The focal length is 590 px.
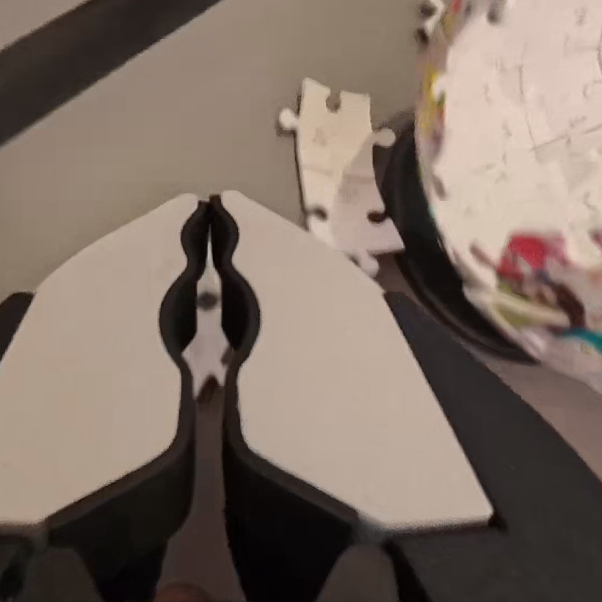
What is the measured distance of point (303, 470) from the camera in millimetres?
71

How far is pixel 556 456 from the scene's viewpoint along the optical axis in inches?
3.04

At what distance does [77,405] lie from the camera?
74mm

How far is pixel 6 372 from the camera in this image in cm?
7.7

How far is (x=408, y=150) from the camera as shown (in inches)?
7.66

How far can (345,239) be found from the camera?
182 millimetres

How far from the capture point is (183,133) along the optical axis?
0.559 ft

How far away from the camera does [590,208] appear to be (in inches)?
6.11

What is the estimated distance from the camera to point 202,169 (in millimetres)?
170
